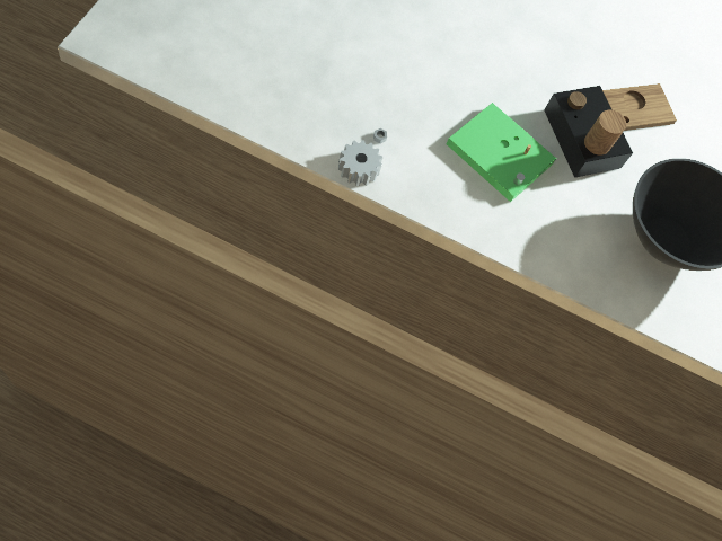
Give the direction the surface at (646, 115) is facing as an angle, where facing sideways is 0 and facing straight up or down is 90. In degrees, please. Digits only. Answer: 89
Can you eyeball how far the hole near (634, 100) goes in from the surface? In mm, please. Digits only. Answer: 6
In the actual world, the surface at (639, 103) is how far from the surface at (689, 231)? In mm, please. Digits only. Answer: 202
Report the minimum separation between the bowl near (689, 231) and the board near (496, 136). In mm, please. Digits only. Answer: 111
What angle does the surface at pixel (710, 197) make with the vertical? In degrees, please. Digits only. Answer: 29
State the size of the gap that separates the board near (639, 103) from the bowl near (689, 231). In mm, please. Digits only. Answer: 108
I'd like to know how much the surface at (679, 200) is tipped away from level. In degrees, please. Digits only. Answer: 55
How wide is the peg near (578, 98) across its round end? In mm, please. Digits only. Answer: 23
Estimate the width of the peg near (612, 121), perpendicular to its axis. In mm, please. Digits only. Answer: 35
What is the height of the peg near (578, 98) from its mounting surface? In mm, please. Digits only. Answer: 8
